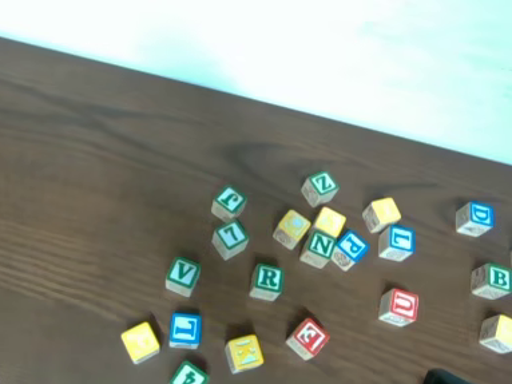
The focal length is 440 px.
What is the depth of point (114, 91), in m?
0.604
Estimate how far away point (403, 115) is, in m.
0.585
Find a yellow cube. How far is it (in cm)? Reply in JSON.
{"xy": [138, 339], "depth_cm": 43.8}
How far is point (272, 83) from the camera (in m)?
0.592
